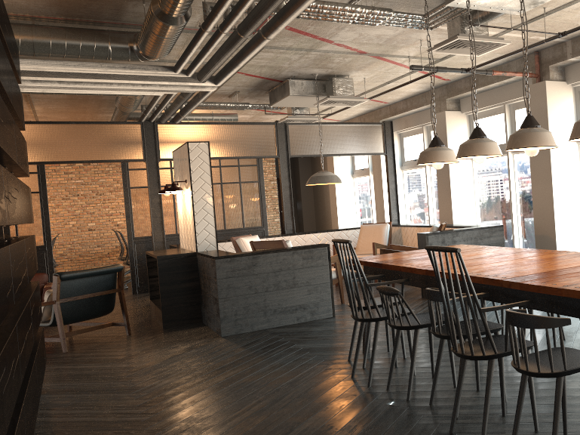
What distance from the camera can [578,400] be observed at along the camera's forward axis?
11.3 ft

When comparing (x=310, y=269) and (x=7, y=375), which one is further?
(x=310, y=269)

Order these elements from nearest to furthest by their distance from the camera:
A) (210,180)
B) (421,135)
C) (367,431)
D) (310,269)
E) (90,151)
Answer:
1. (367,431)
2. (310,269)
3. (210,180)
4. (90,151)
5. (421,135)

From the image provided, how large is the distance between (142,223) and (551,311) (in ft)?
32.0

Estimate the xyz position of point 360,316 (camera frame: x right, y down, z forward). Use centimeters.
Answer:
(49, 71, 463)

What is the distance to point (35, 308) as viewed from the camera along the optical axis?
5.47 metres

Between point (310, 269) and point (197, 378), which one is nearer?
point (197, 378)

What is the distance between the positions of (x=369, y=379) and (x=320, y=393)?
333mm

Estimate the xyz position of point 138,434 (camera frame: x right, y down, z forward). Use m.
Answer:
(-0.83, 1.29, 4.33)

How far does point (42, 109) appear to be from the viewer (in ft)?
39.9

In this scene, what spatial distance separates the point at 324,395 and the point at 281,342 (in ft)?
6.49

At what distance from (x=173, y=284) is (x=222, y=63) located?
2.78 m

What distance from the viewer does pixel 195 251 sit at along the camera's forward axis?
827 cm

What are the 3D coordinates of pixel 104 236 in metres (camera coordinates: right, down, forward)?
(-3.64, 0.40, 15.59)

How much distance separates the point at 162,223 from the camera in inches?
438

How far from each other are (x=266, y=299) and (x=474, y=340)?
4010 millimetres

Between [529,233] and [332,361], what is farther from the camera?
[529,233]

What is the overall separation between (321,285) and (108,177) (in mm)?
9267

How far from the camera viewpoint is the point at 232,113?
39.8 feet

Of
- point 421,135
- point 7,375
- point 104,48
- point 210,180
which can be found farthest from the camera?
point 421,135

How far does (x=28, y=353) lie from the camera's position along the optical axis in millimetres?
4340

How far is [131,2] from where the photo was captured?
241 inches

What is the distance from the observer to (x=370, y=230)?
1043 cm
